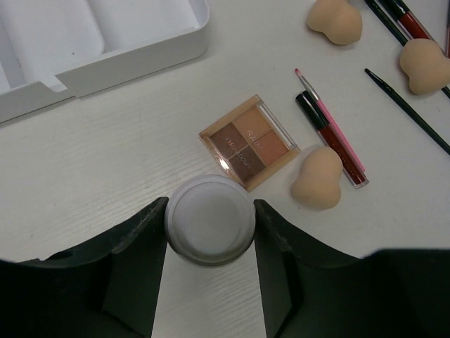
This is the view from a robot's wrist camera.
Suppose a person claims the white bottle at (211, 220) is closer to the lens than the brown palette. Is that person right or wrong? Right
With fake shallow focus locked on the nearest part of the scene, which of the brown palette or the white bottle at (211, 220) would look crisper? The white bottle
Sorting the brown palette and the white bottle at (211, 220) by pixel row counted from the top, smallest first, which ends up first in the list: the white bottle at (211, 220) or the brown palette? The brown palette
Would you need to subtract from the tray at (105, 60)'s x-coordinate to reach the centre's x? No
